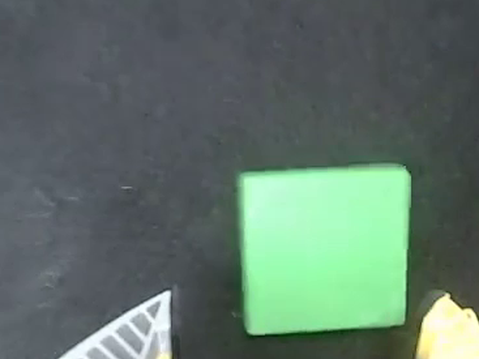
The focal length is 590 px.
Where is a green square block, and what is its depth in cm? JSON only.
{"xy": [324, 249], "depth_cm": 13.3}
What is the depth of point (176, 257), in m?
0.142
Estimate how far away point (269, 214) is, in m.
0.132
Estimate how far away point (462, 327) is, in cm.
11.9
